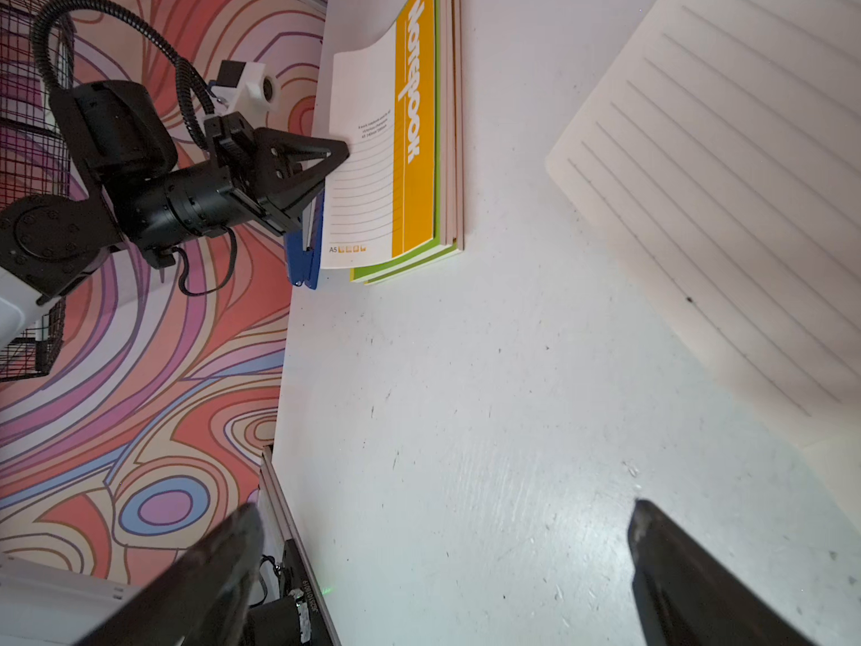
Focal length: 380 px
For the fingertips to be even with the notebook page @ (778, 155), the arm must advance 8.1 cm.
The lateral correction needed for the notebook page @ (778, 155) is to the right.
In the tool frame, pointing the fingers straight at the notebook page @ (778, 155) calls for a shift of 11.6 cm right and 7.3 cm up.
